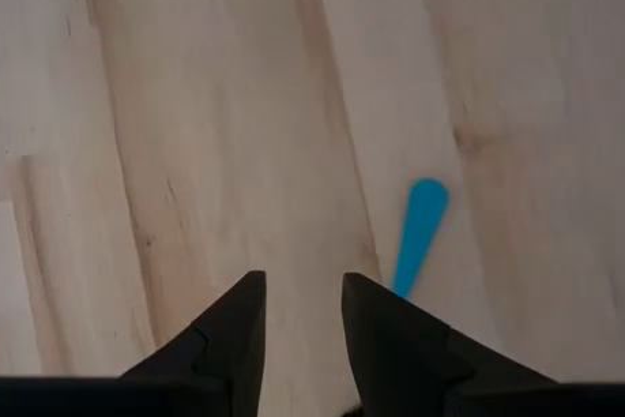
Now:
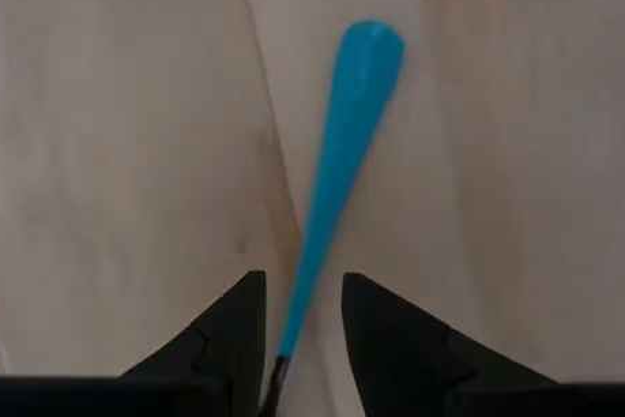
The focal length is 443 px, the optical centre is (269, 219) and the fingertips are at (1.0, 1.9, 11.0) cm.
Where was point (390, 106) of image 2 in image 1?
[442, 224]
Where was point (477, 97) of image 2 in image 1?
[500, 221]
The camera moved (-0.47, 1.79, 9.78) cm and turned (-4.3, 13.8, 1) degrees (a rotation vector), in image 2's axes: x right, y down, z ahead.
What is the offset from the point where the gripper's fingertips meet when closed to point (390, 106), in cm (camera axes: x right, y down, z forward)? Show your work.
In image 1: (442, 224)
Lens distortion: small
Corrected for the turn = (442, 224) rotated by (4.3, -13.8, -1) degrees = (328, 189)
Parallax in y = 189 - 106 = 83 px
Pixels from centre = 189 - 219 = -30 px
Depth = (focal length × move down - pixels from centre × move ahead) / parallax = (443 × 1.79 - (-30) × 9.78) / 83 = (792.97 - (-293.4)) / 83 = 1086.37 / 83 = 13.1 cm
Right of the camera = (x - centre x) × depth / focal length = (390 - 269) × 13.1 / 443 = 3.6 cm
Down from the camera = (y - centre y) × depth / focal length = (106 - 219) × 13.1 / 443 = -3.3 cm
From the fingertips = (right, down, depth) - fingertips = (3.6, -3.3, 13.1) - (1.0, 1.9, 11.0) = (2.6, -5.2, 2.1) cm
Would closing now pinch that exact spot? no
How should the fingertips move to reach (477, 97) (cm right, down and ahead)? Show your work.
In image 1: (500, 221)
Lens distortion: small
Corrected for the turn = (500, 221) rotated by (4.3, -13.8, -1) degrees = (377, 186)
Parallax in x = 377 - 477 = -100 px
Pixels from centre = 377 - 269 = 108 px
Depth = (focal length × move right - pixels from centre × move ahead) / parallax = (443 × (-0.47) - 108 × 9.78) / (-100) = (-208.21 - 1056.24) / (-100) = -1264.45 / (-100) = 12.6 cm
Right of the camera = (x - centre x) × depth / focal length = (477 - 269) × 12.6 / 443 = 5.9 cm
Down from the camera = (y - centre y) × depth / focal length = (97 - 219) × 12.6 / 443 = -3.5 cm
From the fingertips = (right, down, depth) - fingertips = (5.9, -3.5, 12.6) - (1.0, 1.9, 11.0) = (4.9, -5.4, 1.6) cm
Would closing now pinch that exact spot? no
